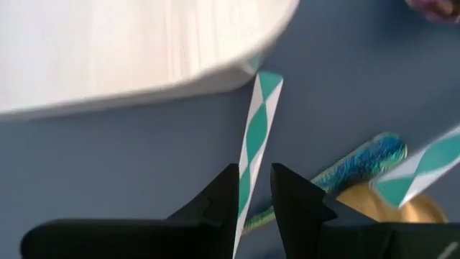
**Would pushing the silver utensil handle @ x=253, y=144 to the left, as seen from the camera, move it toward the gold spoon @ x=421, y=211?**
no

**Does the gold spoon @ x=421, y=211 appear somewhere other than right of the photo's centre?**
no

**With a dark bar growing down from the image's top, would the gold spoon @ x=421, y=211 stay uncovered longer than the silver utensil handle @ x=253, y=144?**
yes

